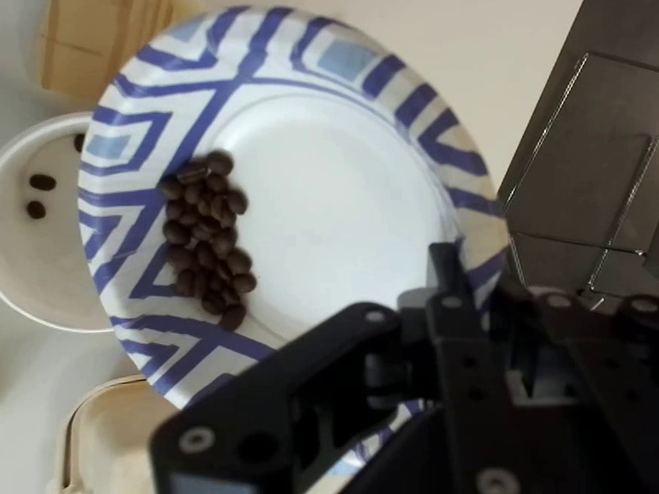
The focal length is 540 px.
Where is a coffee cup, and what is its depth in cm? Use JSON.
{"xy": [31, 252], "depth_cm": 25.5}
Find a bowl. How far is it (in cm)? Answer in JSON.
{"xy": [333, 207], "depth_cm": 20.3}
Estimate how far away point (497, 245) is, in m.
0.14
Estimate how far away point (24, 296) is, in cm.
21.5
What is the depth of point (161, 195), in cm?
20.9
